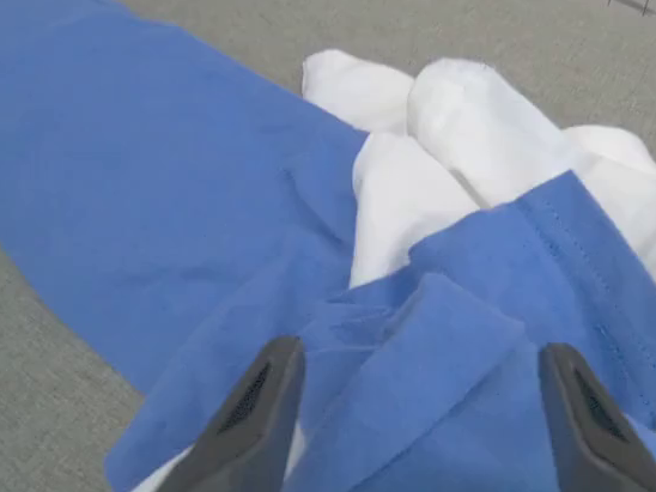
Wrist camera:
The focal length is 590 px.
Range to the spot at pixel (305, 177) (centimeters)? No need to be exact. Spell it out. Twenty-four centimetres.
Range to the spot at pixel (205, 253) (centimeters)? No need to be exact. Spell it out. Twenty-four centimetres.
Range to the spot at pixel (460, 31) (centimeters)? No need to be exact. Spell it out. Thirty-one centimetres.
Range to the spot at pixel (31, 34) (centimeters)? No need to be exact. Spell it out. Thirty-five centimetres.
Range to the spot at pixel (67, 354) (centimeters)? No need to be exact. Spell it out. Twenty-two centimetres.
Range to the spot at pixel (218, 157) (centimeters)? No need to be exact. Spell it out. Twenty-seven centimetres.
